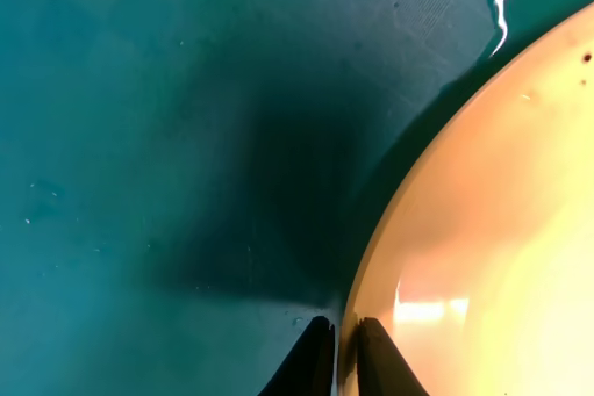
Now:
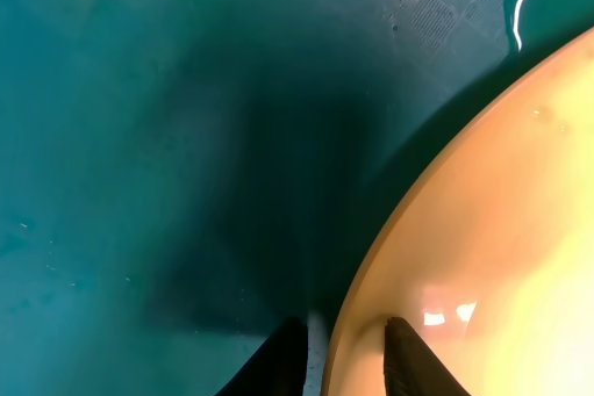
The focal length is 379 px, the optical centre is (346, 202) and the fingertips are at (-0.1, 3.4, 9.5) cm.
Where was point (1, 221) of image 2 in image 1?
[32, 189]
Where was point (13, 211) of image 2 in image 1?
[42, 179]
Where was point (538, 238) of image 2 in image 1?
[535, 210]
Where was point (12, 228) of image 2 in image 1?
[42, 196]
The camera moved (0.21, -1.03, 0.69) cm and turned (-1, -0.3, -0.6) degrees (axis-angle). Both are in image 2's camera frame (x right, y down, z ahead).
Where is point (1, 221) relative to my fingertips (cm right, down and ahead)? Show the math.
Same point in image 1: (32, 189)
Lens distortion: small
Corrected for the turn = (32, 189) rotated by (1, 0.3, 0.6) degrees = (35, 179)
Disparity in y = 179 − 221 = -42 px
Pixels from centre = 179 − 202 = -23 px
Depth = (focal length × move down − pixels from centre × move ahead) / disparity = (379 × (-1.03) − (-23) × 0.69) / (-42) = (-390.37 − (-15.87)) / (-42) = -374.5 / (-42) = 8.9 cm
Right of the camera = (x − centre x) × depth / focal length = (1 − 346) × 8.9 / 379 = -8.1 cm
Down from the camera = (y − centre y) × depth / focal length = (221 − 202) × 8.9 / 379 = 0.4 cm
Offset = (right, down, depth) − fingertips = (-8.1, 0.4, 8.9) − (-0.1, 3.4, 9.5) = (-8.0, -3.0, -0.6) cm
Between the fingers? no
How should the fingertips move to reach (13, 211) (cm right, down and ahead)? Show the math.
Same point in image 1: (42, 179)
Lens distortion: small
Corrected for the turn = (42, 179) rotated by (1, 0.3, 0.6) degrees = (45, 169)
Disparity in y = 169 − 211 = -42 px
Pixels from centre = 169 − 202 = -33 px
Depth = (focal length × move down − pixels from centre × move ahead) / disparity = (379 × (-1.03) − (-33) × 0.69) / (-42) = (-390.37 − (-22.77)) / (-42) = -367.6 / (-42) = 8.8 cm
Right of the camera = (x − centre x) × depth / focal length = (13 − 346) × 8.8 / 379 = -7.7 cm
Down from the camera = (y − centre y) × depth / focal length = (211 − 202) × 8.8 / 379 = 0.2 cm
Offset = (right, down, depth) − fingertips = (-7.7, 0.2, 8.8) − (-0.1, 3.4, 9.5) = (-7.6, -3.2, -0.7) cm
Between the fingers? no
